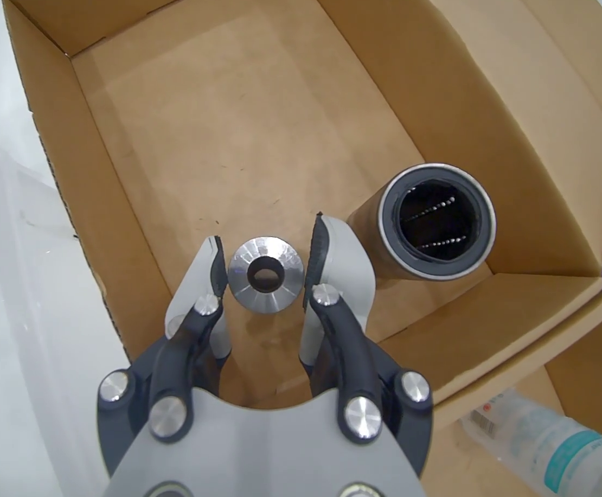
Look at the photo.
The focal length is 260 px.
Measure how much further back pixel column 326, row 92 is relative to pixel column 549, row 103. (Unit: centimeters)
4.7 centimetres
distance from camera to pixel column 159, row 119, in centimeters?
17.7 centimetres
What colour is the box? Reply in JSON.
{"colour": "brown"}
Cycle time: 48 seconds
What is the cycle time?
48 seconds
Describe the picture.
A two-fingered gripper reaches into a cardboard box around a round metal part with a hole, beside a hollow cylinder, with a clear bottle near the lower right corner.
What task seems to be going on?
Picking a metal part from a box
